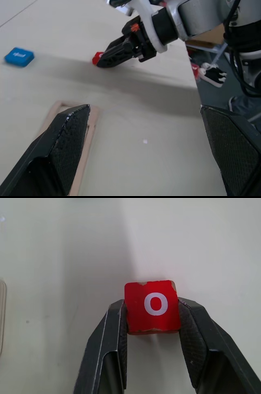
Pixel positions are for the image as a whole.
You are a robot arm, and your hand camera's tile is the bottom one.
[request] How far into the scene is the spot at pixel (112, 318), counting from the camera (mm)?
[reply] Maybe 74 mm.
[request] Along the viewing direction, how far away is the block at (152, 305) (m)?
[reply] Roughly 0.095 m.
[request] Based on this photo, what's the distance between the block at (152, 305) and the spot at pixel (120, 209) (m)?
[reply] I get 0.092 m.
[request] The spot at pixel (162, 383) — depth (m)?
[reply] 0.089 m from the camera.
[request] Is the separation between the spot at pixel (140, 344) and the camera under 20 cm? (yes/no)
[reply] yes
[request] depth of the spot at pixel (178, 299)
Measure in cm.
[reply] 9.5 cm, roughly.
